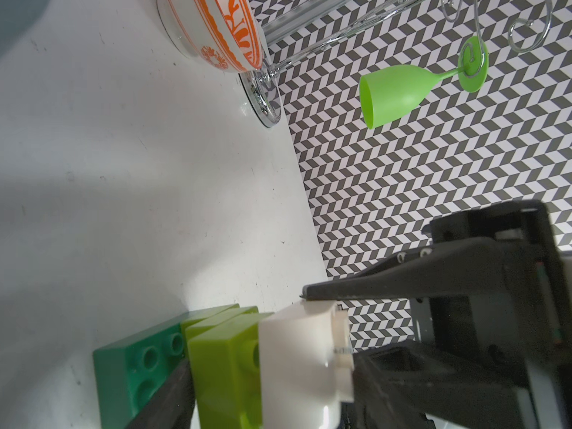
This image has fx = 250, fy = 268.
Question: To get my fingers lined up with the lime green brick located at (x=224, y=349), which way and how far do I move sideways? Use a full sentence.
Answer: The sideways correction needed to align the end effector with the lime green brick located at (x=224, y=349) is 1.2cm left.

